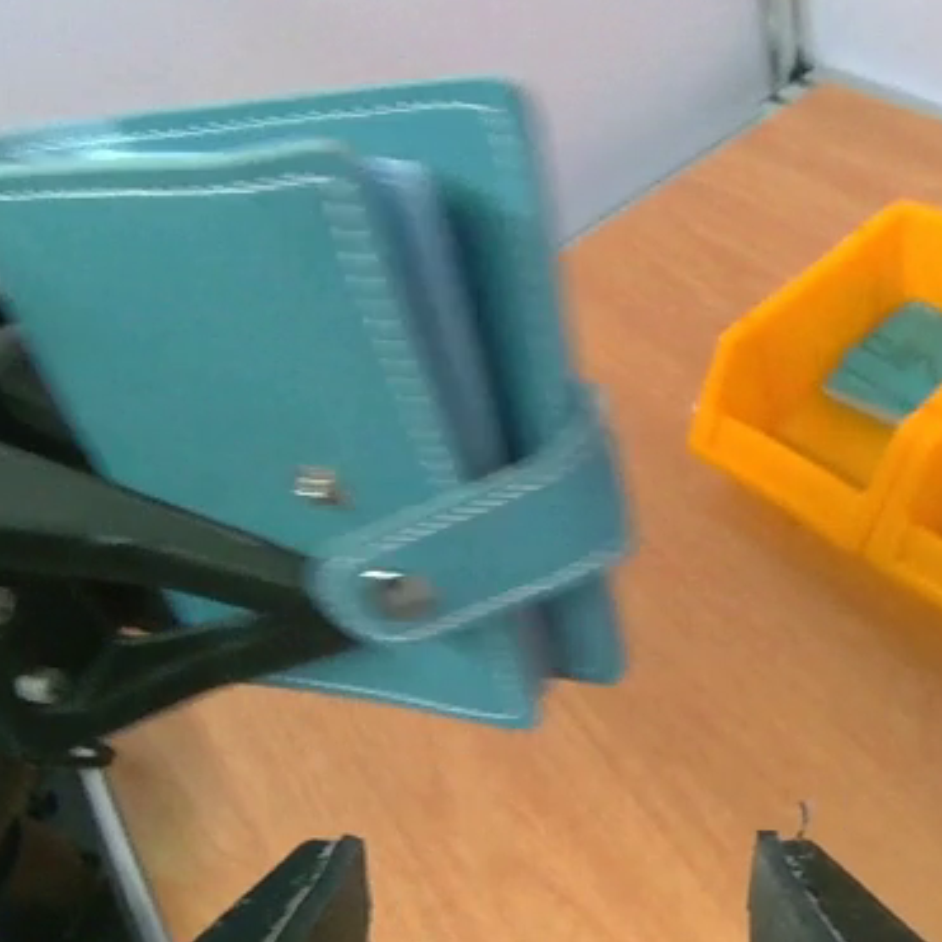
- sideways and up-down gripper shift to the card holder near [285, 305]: Left 32 mm, up 45 mm.
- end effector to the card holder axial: 46 mm.
